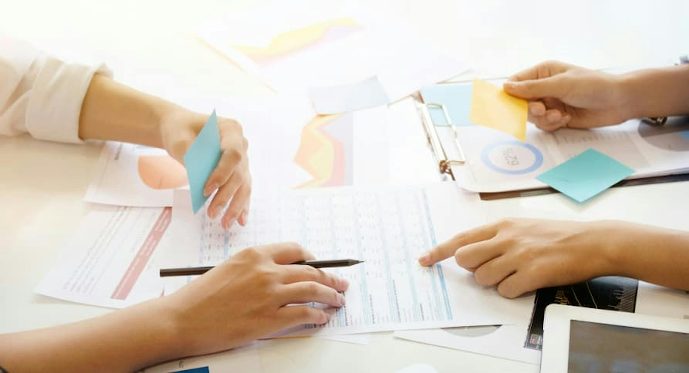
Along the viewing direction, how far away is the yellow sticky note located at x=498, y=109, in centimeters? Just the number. 104.0
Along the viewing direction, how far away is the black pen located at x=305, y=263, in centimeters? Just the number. 89.2
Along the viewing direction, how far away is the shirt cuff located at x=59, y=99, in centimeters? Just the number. 102.7
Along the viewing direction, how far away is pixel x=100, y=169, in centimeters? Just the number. 101.6
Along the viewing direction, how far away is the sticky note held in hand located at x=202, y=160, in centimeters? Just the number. 92.6
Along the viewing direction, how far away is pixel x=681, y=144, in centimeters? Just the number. 103.2
